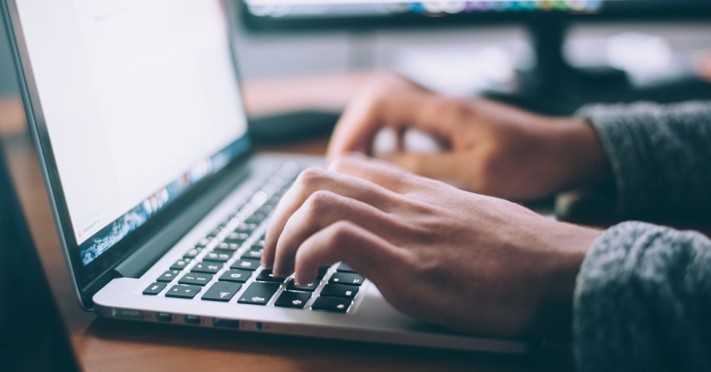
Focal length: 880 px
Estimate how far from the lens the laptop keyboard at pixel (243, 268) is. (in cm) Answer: It's about 49.1 centimetres away.
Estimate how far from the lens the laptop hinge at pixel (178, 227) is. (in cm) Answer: It's about 55.0 centimetres away.
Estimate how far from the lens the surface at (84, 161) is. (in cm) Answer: It's about 47.9 centimetres away.
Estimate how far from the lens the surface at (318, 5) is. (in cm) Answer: It's about 82.5 centimetres away.
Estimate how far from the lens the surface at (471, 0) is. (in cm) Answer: It's about 82.1 centimetres away.
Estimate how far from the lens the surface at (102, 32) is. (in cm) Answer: It's about 51.0 centimetres away.
